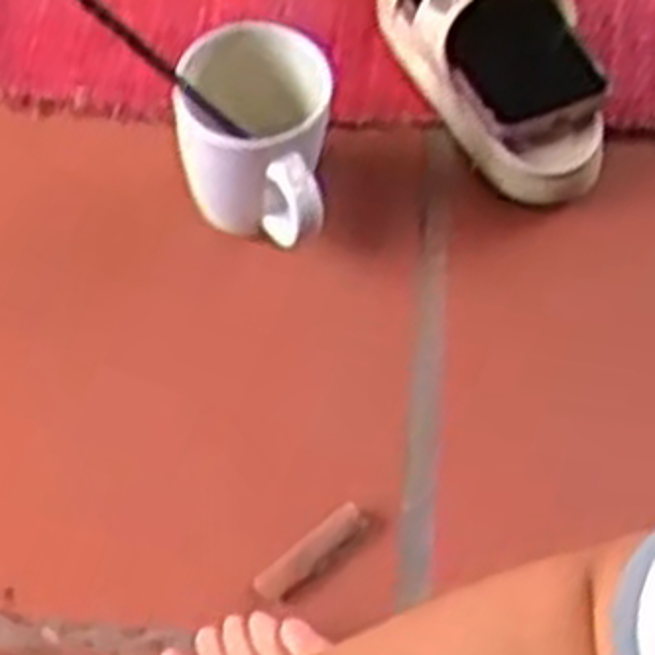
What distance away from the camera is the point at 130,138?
93.0 centimetres

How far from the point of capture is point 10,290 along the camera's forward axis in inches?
34.84

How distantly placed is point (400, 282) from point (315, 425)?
0.101m

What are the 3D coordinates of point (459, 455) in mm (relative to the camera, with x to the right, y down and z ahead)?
(74, 72, 848)

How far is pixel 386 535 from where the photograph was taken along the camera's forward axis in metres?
0.800

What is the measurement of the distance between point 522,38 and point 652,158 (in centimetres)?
10.5

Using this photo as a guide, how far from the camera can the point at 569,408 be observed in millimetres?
873

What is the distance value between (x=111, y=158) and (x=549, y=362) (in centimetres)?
29.2

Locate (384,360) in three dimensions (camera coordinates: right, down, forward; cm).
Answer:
(3.4, 2.0, 90.3)

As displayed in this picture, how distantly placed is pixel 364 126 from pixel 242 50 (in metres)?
0.133

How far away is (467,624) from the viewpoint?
0.435m

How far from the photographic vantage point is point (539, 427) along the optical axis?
0.869 meters

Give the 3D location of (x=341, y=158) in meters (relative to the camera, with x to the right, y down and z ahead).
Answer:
(0.008, -0.106, 0.955)

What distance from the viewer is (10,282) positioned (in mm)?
887

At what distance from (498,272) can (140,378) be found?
0.724ft

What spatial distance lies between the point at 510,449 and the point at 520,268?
4.05 inches

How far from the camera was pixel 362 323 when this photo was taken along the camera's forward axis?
0.902m

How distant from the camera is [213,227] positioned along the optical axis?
2.936 ft
